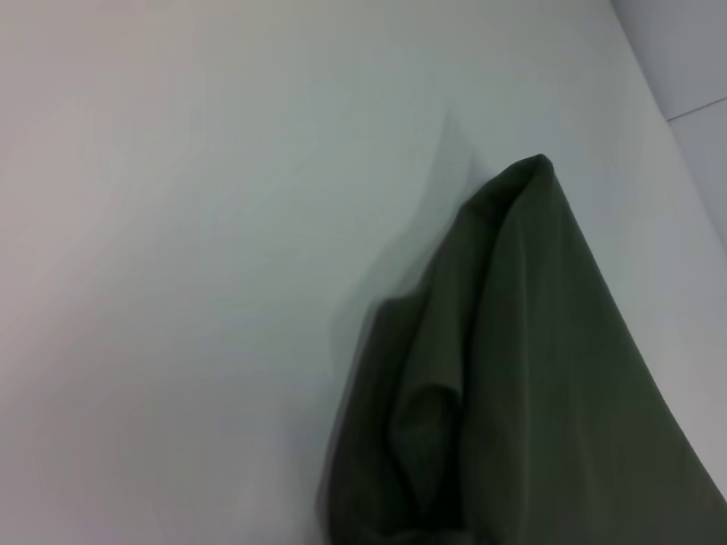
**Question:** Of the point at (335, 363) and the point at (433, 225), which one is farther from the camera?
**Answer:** The point at (433, 225).

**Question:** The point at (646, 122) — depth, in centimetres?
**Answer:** 81.9cm.

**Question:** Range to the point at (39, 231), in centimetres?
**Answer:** 14.5cm.

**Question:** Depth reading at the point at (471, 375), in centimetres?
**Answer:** 25.1cm.

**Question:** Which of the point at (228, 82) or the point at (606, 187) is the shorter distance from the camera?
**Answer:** The point at (228, 82).

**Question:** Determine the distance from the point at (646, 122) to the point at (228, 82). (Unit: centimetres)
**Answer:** 72.8cm.

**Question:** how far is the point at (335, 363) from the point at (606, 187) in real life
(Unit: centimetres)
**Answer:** 42.8cm.

